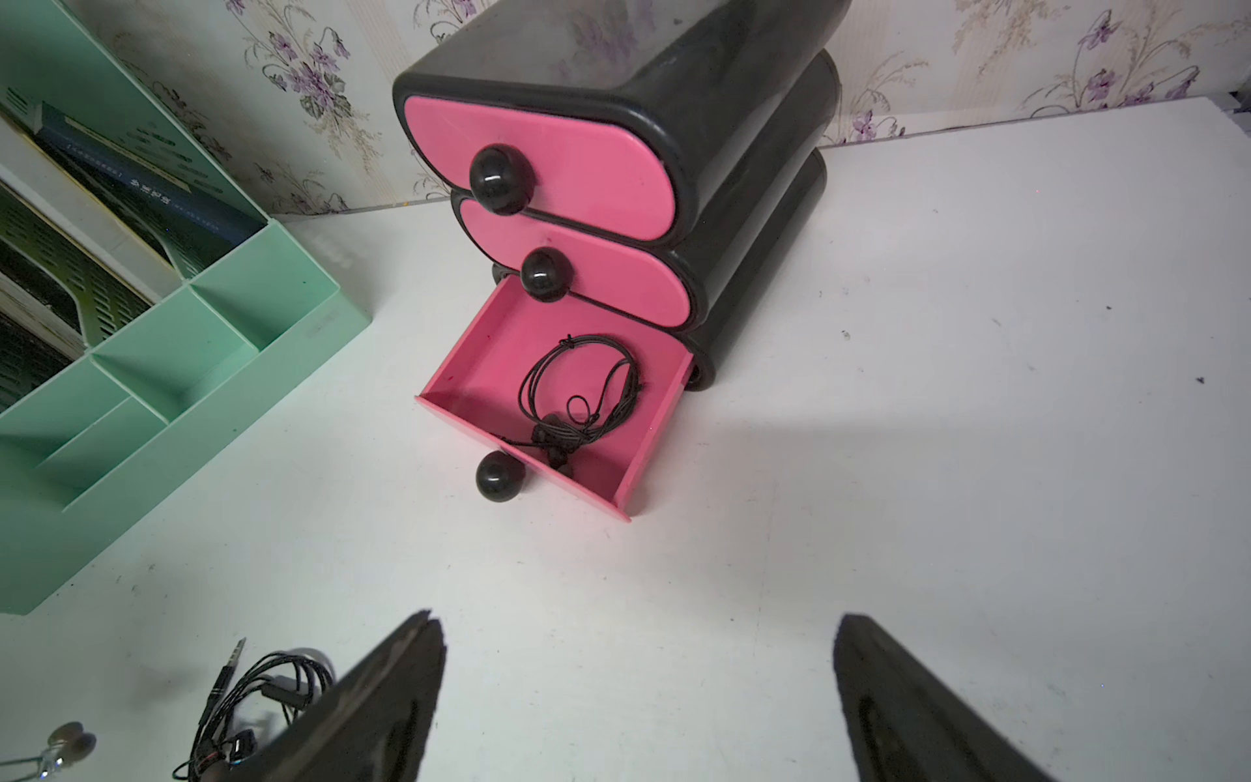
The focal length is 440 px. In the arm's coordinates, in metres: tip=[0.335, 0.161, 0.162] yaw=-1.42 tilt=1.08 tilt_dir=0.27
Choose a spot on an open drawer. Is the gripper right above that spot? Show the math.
Open drawer: at (481, 379)
Going straight down, the gripper lands at: (697, 681)
Error right in the image ≈ -0.153 m
Error up in the image ≈ 0.187 m
Image right, in the arm's axes = (cos(yaw), sin(yaw)) = (cos(-1.42), sin(-1.42)) = (0.150, -0.989)
Image up, in the arm's axes = (-sin(yaw), cos(yaw)) = (0.989, 0.150)
Move = error right × image right + error up × image up = -0.153 × (0.150, -0.989) + 0.187 × (0.989, 0.150) = (0.162, 0.179) m
Target = tip + move = (0.335, 0.161) + (0.162, 0.179) = (0.497, 0.340) m
Distance to move = √(0.162² + 0.179²) = 0.241 m
Lined up (within 0.02 m)? 0.241 ≥ 0.02, so no
